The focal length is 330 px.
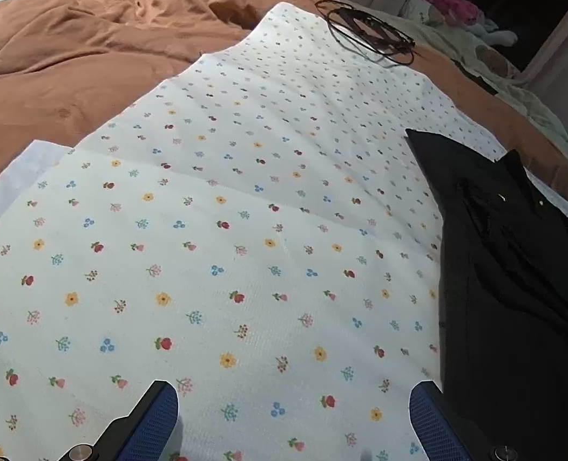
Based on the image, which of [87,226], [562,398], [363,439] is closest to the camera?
[363,439]

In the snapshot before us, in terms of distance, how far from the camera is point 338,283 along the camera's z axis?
0.203 metres

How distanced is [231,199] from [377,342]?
13.5cm

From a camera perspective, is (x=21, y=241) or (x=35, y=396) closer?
(x=35, y=396)

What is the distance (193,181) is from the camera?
0.228 m

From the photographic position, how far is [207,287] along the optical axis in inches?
6.78

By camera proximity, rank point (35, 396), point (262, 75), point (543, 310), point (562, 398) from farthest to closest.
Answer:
1. point (262, 75)
2. point (543, 310)
3. point (562, 398)
4. point (35, 396)

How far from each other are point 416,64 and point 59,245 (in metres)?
0.702

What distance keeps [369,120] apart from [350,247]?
0.856 feet

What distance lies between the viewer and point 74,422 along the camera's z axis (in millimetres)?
102

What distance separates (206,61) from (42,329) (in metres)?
0.360

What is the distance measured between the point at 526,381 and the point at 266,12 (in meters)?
0.652

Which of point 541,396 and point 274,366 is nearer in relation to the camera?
point 274,366

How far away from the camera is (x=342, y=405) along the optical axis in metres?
0.149

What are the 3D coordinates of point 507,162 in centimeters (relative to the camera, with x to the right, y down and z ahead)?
(40.2, -14.4, 50.0)

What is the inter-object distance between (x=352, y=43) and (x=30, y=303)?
631mm

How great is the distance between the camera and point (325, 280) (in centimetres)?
20.1

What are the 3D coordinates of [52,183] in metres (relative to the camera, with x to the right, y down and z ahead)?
(-0.157, -0.040, 0.186)

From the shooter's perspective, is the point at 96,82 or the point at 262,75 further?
the point at 262,75

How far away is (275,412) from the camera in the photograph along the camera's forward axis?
13.7cm

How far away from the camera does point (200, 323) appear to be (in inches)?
6.13

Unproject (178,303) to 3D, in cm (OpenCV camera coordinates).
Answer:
(-5.4, 3.6, 16.0)

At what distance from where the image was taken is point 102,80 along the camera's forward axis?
29.9 centimetres
